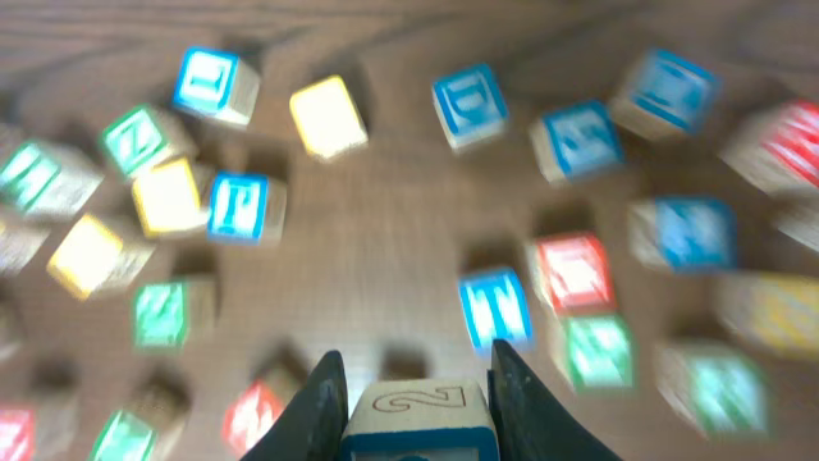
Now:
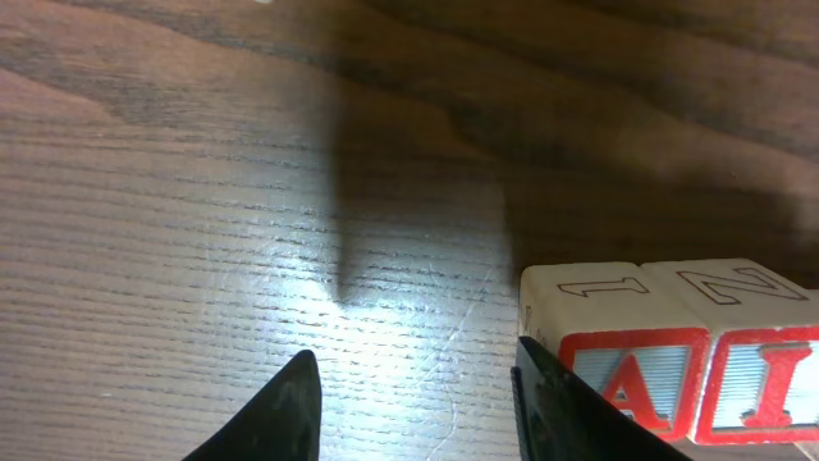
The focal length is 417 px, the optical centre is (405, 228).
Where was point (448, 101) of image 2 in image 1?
out of view
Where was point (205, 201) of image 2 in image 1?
out of view
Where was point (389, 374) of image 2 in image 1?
out of view
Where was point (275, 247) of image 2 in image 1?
out of view
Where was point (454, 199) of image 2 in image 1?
out of view
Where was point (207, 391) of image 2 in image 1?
out of view
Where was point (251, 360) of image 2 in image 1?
out of view
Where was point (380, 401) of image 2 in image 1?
out of view
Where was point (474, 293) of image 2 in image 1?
out of view
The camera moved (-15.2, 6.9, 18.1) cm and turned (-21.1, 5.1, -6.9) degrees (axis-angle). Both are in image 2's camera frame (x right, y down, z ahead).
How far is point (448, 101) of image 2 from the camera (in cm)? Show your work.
Same point in image 1: out of view, so can't triangulate
Depth by eye ≈ 9.5 cm
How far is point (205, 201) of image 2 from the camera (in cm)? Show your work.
Same point in image 1: out of view, so can't triangulate
Depth by eye ≈ 10.4 cm
